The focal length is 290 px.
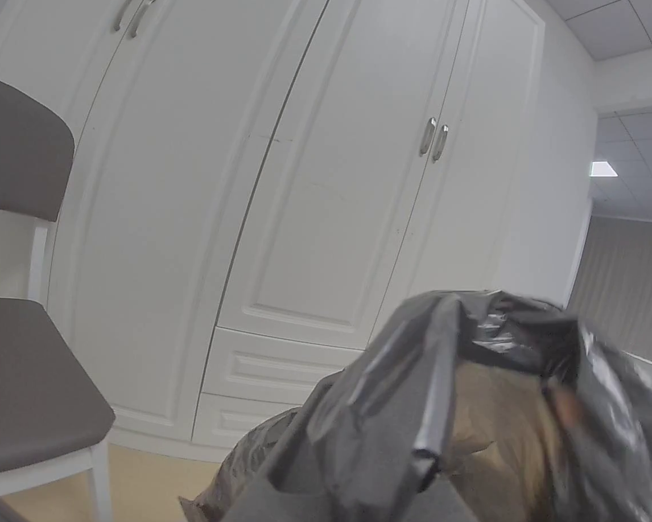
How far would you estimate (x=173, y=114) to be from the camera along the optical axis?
53.3 cm

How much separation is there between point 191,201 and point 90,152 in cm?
24.9

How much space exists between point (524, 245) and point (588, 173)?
1.037 meters

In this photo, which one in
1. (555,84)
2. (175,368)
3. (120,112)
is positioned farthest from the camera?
(555,84)

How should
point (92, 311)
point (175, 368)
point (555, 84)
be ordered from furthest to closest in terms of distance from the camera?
1. point (555, 84)
2. point (175, 368)
3. point (92, 311)

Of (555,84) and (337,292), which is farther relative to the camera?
(555,84)

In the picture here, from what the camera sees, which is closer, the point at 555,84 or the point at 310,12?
the point at 310,12

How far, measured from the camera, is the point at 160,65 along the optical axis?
0.497 m

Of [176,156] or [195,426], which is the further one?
[195,426]

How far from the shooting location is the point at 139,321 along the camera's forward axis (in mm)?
607

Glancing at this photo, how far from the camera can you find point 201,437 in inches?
28.12

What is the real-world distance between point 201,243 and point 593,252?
23.651ft

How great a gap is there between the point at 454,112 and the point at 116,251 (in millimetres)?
923

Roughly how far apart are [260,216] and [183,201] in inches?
6.65

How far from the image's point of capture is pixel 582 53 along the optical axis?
1595mm

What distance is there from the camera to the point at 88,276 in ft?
1.814

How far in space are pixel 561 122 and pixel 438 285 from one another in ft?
6.283

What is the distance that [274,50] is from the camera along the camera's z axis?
1.827 ft

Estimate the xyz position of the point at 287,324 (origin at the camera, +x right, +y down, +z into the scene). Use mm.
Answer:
(-95, 155, 713)

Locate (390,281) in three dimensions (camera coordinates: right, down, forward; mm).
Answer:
(171, 56, 776)

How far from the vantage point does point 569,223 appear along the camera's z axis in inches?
72.47

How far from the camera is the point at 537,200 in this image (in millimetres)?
1653

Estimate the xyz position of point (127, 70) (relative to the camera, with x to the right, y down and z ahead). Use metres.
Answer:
(-0.429, -0.387, 0.478)
